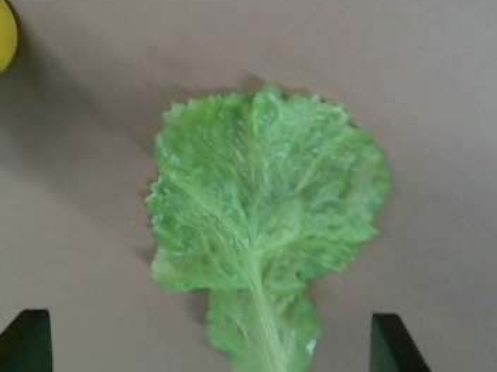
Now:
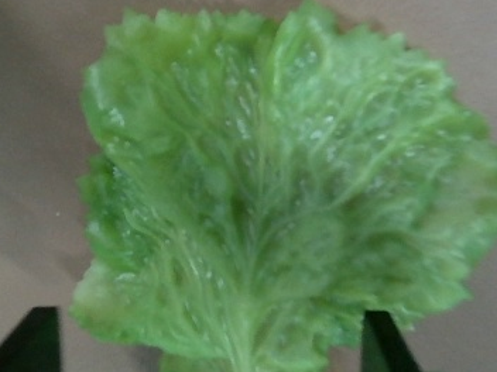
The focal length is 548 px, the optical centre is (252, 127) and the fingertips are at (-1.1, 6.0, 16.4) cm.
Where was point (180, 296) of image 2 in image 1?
[216, 257]
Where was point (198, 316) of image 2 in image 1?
[228, 266]
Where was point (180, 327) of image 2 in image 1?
[219, 273]
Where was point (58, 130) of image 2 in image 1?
[130, 171]
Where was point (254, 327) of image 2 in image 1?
[261, 267]
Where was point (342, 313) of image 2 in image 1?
[311, 256]
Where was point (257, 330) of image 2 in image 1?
[263, 269]
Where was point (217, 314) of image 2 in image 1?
[239, 263]
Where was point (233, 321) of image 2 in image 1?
[249, 266]
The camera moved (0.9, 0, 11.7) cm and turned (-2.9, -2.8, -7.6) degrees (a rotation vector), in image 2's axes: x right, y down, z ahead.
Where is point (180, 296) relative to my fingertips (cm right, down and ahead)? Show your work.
Same point in image 1: (216, 257)
Lens distortion: small
Corrected for the turn = (216, 257) rotated by (2.9, 2.8, 7.6) degrees = (228, 224)
Parallax in y = 224 - 296 = -72 px
Pixels from centre = 224 - 127 = 97 px
Depth = (focal length * move down - pixels from centre * move ahead) / parallax = (548 * 0 - 97 * 11.7) / (-72) = (0 - 1134.9) / (-72) = -1134.9 / (-72) = 15.8 cm
Right of the camera = (x - centre x) * depth / focal length = (180 - 252) * 15.8 / 548 = -2.1 cm
Down from the camera = (y - centre y) * depth / focal length = (296 - 127) * 15.8 / 548 = 4.9 cm
From the fingertips = (right, down, depth) - fingertips = (-2.1, 4.9, 15.8) - (-1.1, 6.0, 16.4) = (-1.0, -1.1, -0.6) cm
Is that point where the fingertips would close? maybe
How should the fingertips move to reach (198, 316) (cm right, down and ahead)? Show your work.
Same point in image 1: (228, 266)
Lens distortion: small
Corrected for the turn = (228, 266) rotated by (2.9, 2.8, 7.6) degrees = (239, 234)
Parallax in y = 234 - 316 = -82 px
Pixels from centre = 234 - 127 = 107 px
Depth = (focal length * move down - pixels from centre * move ahead) / parallax = (548 * 0 - 107 * 11.7) / (-82) = (0 - 1251.9) / (-82) = -1251.9 / (-82) = 15.3 cm
Right of the camera = (x - centre x) * depth / focal length = (198 - 252) * 15.3 / 548 = -1.5 cm
Down from the camera = (y - centre y) * depth / focal length = (316 - 127) * 15.3 / 548 = 5.3 cm
From the fingertips = (right, down, depth) - fingertips = (-1.5, 5.3, 15.3) - (-1.1, 6.0, 16.4) = (-0.4, -0.7, -1.1) cm
Is that point where the fingertips would close? yes
